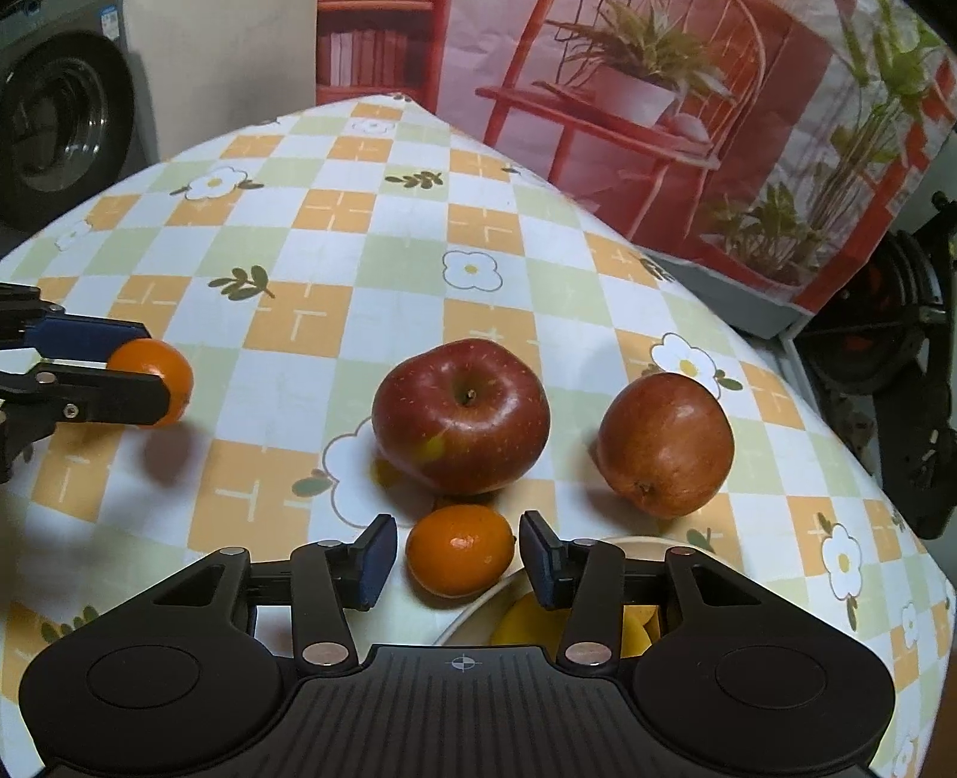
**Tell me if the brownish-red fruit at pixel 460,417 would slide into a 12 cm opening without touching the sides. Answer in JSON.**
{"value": true}

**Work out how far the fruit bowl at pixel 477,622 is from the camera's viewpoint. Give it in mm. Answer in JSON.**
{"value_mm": 147}

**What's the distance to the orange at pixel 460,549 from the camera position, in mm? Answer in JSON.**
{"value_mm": 155}

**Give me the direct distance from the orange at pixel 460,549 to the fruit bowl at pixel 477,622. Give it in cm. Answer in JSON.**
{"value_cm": 2.8}

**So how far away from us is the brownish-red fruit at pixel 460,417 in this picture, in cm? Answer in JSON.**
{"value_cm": 15.4}

